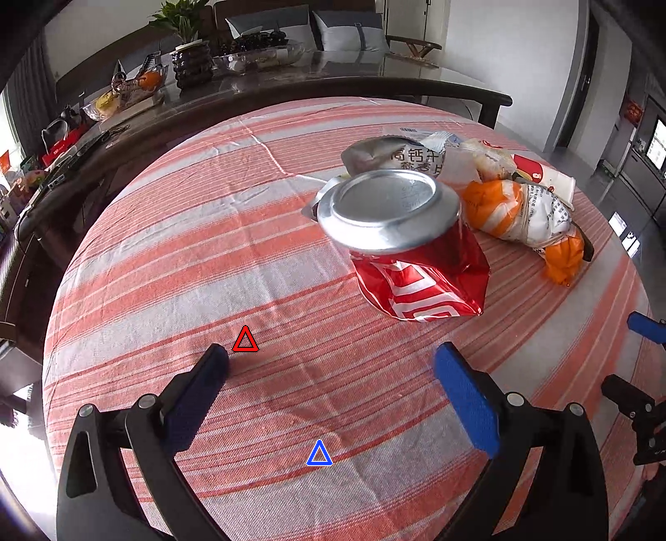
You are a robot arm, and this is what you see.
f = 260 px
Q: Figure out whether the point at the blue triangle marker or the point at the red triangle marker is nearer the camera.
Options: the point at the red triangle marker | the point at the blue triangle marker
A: the point at the blue triangle marker
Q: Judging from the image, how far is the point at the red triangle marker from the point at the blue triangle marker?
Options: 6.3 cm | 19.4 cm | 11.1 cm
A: 6.3 cm
